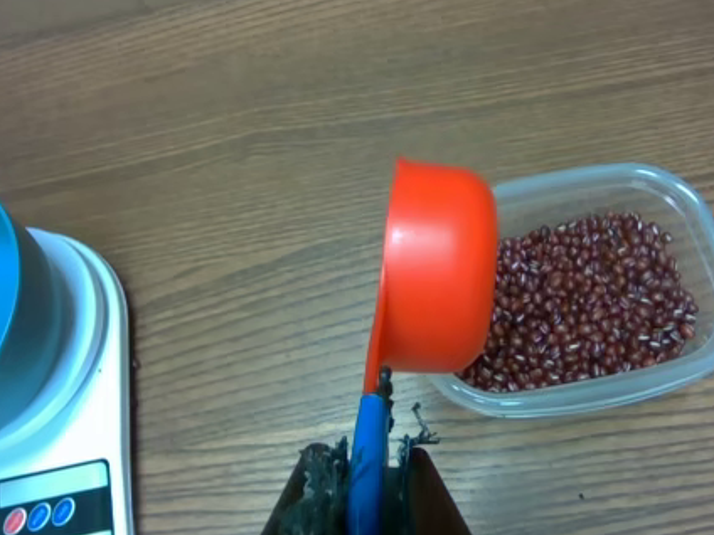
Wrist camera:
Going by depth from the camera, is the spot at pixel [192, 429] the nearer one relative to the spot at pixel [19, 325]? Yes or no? No
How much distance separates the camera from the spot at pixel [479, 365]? Roughly 28.6cm
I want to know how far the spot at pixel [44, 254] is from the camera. Roughly 32.7cm
